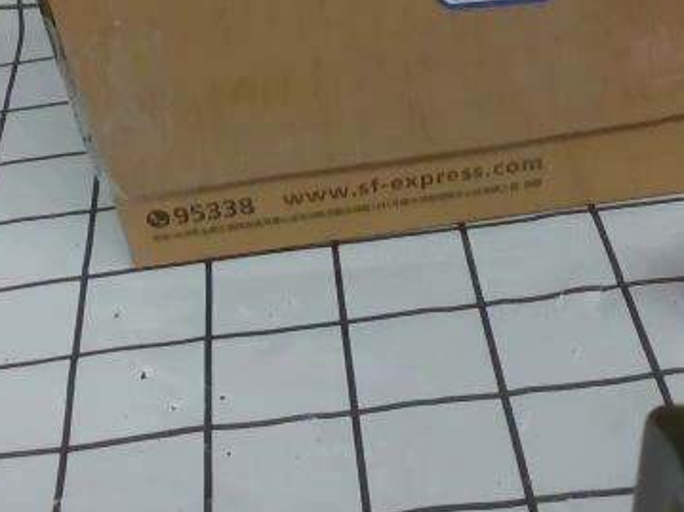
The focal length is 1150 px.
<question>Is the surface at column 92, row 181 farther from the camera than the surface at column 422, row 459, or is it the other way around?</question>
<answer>The surface at column 92, row 181.</answer>
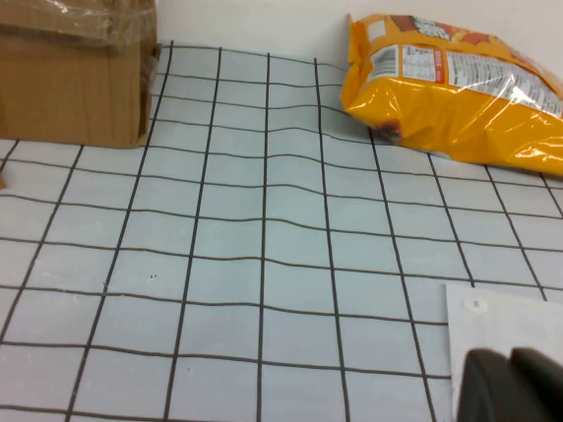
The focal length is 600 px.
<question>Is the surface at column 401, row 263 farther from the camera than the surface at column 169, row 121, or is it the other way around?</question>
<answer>The surface at column 169, row 121.</answer>
